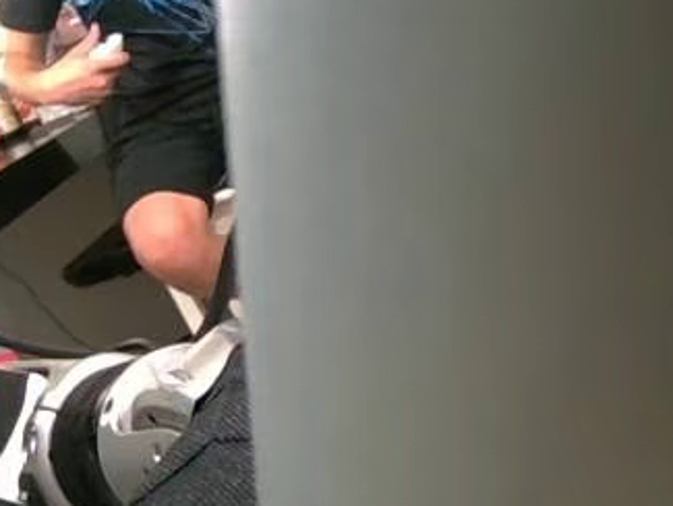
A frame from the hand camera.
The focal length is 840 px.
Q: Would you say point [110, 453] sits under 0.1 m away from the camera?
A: nope
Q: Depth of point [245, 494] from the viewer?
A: Looking through the camera, point [245, 494] is about 0.072 m away.
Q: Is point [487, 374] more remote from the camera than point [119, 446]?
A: nope
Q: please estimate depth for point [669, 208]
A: The depth of point [669, 208] is 0.040 m.
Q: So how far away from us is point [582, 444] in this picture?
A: The range from the camera to point [582, 444] is 0.046 m.
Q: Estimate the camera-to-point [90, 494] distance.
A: The range from the camera to point [90, 494] is 0.318 m.
